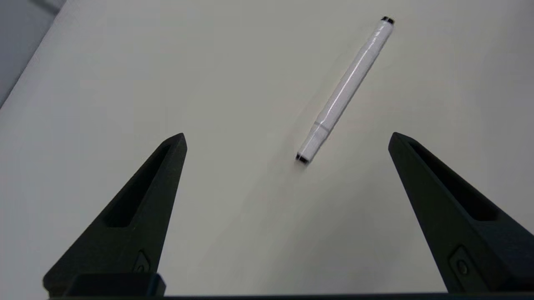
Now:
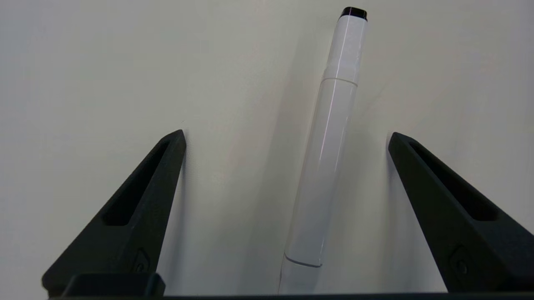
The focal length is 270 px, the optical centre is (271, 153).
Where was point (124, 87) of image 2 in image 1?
[266, 30]
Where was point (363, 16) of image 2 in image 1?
[392, 24]
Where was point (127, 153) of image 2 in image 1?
[258, 61]
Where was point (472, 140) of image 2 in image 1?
[434, 103]
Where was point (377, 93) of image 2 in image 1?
[389, 65]
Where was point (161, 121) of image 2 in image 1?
[278, 50]
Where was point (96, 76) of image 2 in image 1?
[255, 22]
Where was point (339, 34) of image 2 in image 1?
[377, 29]
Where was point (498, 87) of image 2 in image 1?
[461, 80]
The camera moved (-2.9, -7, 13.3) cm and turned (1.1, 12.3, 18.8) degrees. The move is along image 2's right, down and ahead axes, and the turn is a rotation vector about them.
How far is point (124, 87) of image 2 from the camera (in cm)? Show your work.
Same point in image 1: (266, 30)
Lens distortion: small
Without the rotation = (266, 30) rotated by (-1.1, -12.3, -18.8) degrees = (168, 49)
Disparity in x = 168 - 124 = 44 px
Pixels from centre = 168 - 271 = -103 px
Depth = (focal length * move right - pixels from centre * move ahead) / disparity = (270 * (-2.9) - (-103) * 13.3) / 44 = (-783 - (-1369.9)) / 44 = 586.9 / 44 = 13.3 cm
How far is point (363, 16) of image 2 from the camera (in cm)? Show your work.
Same point in image 1: (392, 24)
Lens distortion: small
Without the rotation = (392, 24) rotated by (-1.1, -12.3, -18.8) degrees = (285, 16)
Disparity in x = 285 - 363 = -78 px
Pixels from centre = 285 - 271 = 14 px
Depth = (focal length * move right - pixels from centre * move ahead) / disparity = (270 * (-2.9) - 14 * 13.3) / (-78) = (-783 - 186.2) / (-78) = -969.2 / (-78) = 12.4 cm
